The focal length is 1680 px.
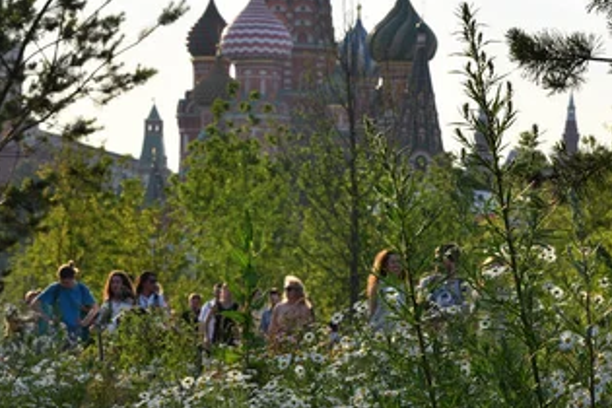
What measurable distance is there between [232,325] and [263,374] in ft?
10.4

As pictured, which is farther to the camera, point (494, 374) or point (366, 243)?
point (366, 243)

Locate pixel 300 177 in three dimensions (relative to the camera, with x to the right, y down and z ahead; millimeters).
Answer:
(-119, -539, 34531)

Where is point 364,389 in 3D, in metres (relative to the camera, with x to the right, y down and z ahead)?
(0.24, 0.77, 7.01)

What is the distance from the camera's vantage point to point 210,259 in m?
33.6

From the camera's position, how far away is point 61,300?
15.3 m

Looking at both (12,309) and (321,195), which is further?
(321,195)

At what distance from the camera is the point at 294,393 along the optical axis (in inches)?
299

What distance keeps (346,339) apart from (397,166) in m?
4.43

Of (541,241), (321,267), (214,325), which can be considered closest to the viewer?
(541,241)

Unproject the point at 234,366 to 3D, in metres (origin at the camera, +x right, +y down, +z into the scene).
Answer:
(-0.42, 0.96, 9.93)

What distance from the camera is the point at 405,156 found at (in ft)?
18.5

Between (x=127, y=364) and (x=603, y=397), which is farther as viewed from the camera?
(x=127, y=364)

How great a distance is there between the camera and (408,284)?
530 cm

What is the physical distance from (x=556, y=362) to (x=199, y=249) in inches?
1159

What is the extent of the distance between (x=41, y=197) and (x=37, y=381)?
7.87 meters

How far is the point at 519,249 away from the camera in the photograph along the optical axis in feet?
16.4

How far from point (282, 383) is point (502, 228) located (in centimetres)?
357

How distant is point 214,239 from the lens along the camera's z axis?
33.3 metres

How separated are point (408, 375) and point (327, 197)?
25623 millimetres

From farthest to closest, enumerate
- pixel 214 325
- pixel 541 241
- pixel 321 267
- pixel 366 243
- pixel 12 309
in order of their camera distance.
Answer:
pixel 321 267
pixel 366 243
pixel 214 325
pixel 12 309
pixel 541 241

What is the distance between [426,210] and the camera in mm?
5469

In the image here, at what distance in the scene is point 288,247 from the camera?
3492 cm
